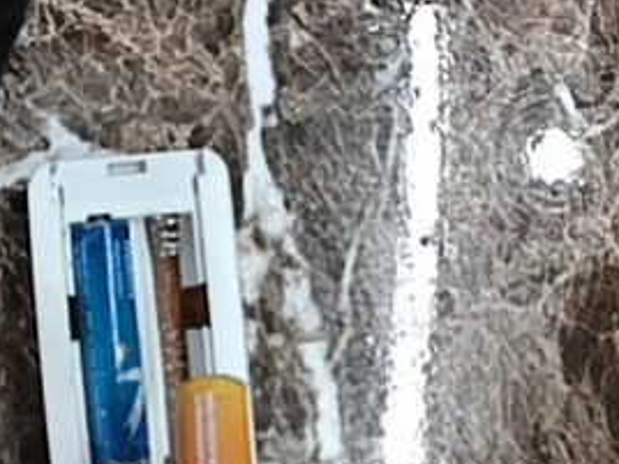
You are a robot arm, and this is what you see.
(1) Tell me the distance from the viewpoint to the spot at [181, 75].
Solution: ~15.8 centimeters
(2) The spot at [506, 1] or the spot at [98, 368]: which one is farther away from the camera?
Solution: the spot at [506, 1]
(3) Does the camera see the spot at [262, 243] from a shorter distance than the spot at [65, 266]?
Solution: no
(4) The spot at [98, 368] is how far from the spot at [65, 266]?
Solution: ~1.8 centimeters
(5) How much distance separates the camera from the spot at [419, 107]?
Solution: ~16.7 centimeters
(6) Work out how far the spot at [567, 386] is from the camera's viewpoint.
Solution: ~16.7 centimeters
